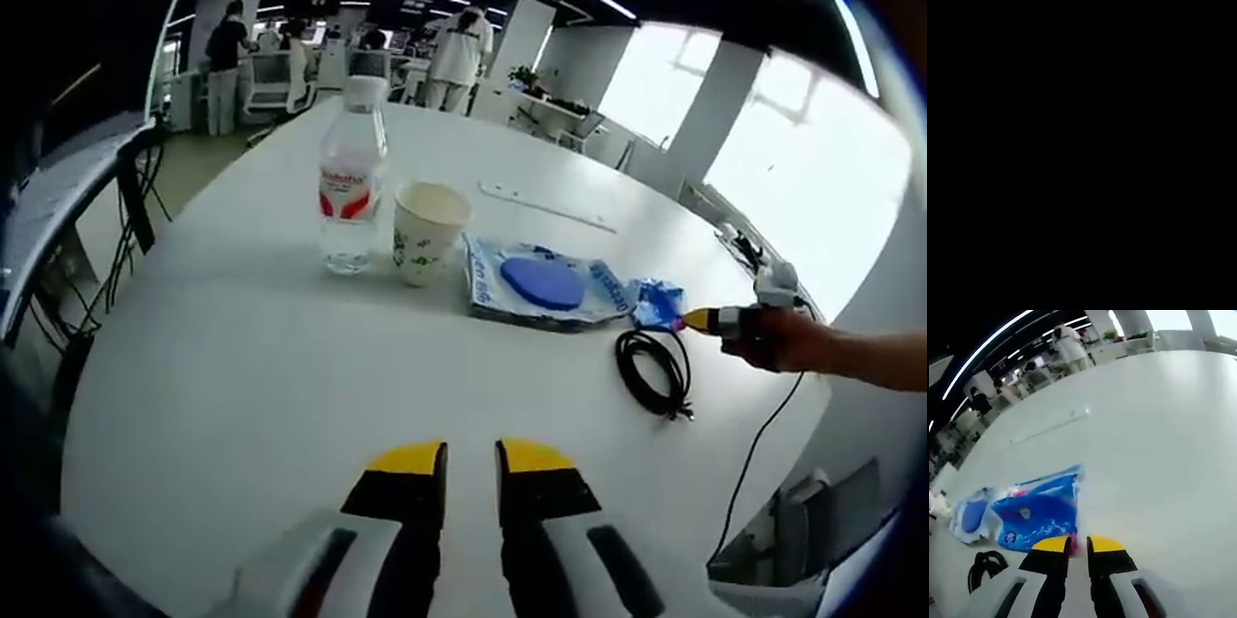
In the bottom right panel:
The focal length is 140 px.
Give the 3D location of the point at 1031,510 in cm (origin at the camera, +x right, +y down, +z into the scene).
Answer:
(-6.0, 5.4, 15.5)

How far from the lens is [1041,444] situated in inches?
11.44

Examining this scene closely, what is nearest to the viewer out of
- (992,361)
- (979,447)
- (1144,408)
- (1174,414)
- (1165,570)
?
(1165,570)

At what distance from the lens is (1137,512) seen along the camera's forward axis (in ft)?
0.416

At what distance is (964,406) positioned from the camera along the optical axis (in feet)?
9.728

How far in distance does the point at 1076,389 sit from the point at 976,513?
0.479 m

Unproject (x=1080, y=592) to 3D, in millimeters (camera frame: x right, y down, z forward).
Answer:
(0, 116, 92)

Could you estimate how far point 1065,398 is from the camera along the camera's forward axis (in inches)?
17.44

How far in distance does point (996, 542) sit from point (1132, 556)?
0.182m

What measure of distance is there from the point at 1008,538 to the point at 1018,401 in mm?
2706

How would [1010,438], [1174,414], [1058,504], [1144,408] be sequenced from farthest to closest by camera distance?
1. [1010,438]
2. [1144,408]
3. [1174,414]
4. [1058,504]

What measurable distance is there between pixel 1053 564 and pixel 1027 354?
11.039 ft

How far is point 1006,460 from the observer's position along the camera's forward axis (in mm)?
324

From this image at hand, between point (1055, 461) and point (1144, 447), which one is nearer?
point (1144, 447)

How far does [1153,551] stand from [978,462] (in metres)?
0.570

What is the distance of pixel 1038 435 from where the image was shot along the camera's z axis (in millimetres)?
330

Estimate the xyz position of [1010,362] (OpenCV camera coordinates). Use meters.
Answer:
(-1.520, -2.233, 2.257)

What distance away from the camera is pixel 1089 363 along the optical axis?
6.977ft

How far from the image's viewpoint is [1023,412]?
57.5cm

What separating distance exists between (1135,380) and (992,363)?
4219mm

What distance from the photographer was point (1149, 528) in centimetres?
11.2
